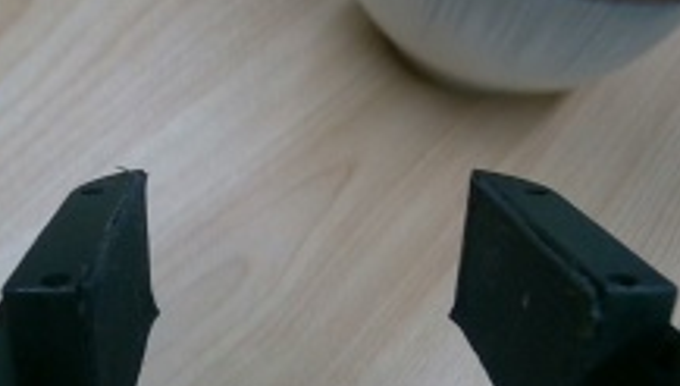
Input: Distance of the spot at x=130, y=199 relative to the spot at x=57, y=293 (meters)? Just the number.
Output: 0.029
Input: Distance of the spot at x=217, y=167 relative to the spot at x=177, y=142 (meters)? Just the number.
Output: 0.015
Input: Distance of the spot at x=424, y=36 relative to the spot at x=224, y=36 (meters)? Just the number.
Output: 0.070
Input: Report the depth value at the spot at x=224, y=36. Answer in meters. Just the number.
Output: 0.234
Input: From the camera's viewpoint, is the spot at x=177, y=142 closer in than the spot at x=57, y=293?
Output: no
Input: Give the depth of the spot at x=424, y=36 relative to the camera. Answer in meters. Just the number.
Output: 0.207
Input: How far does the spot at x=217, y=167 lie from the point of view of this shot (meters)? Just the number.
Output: 0.202
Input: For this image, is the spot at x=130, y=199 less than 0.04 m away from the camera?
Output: no
